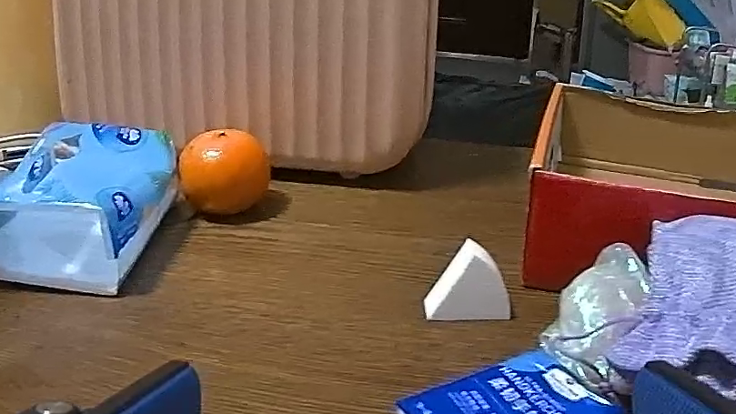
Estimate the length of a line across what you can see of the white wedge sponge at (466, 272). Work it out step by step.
Actual size ≈ 4.3 cm
Edges: (465, 239), (468, 321)
Size in pixels = √((468 − 465)² + (321 − 239)²) = 82 px
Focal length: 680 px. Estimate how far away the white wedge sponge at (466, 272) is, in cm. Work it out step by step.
Distance from the camera = focal length × actual size / size in pixels = 680 × 4.3 / 82 = 35.7 cm
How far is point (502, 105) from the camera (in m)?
1.289
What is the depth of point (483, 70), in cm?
454.0
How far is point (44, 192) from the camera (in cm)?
33.6
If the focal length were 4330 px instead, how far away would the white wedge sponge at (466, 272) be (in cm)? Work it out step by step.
Distance from the camera = focal length × actual size / size in pixels = 4330 × 4.3 / 82 = 227.1 cm
